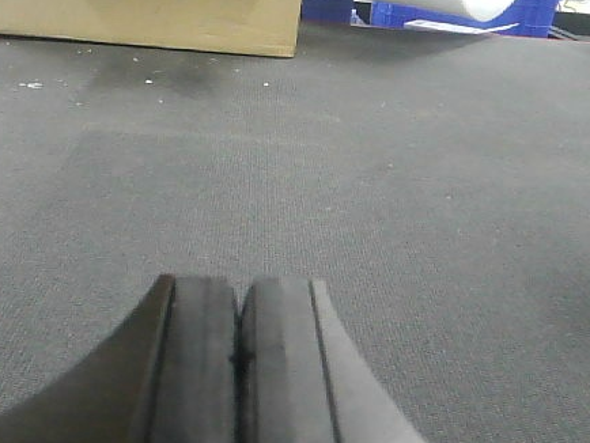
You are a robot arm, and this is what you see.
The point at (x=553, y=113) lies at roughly 0.841m from the camera.
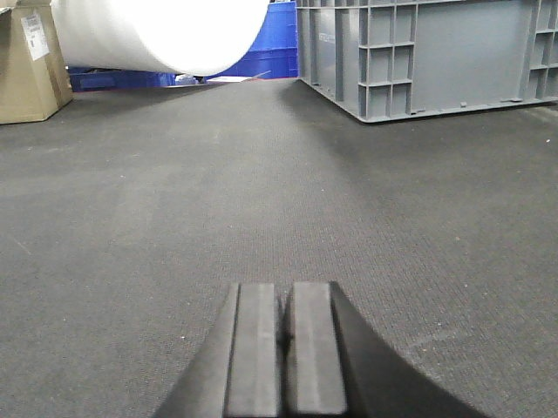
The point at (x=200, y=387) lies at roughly 0.071m from the camera.
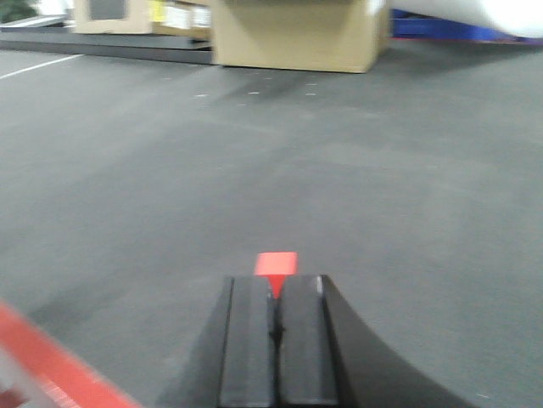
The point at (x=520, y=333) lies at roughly 0.374m from the camera.
